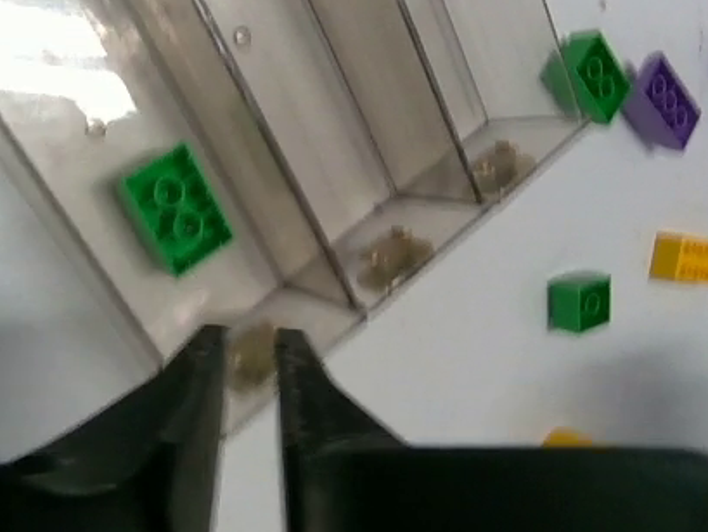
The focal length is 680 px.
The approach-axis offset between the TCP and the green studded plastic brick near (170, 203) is four inches.
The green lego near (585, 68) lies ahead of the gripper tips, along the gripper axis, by ten inches.
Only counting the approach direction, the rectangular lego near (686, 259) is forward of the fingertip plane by nine inches.
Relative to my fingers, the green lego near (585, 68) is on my right.
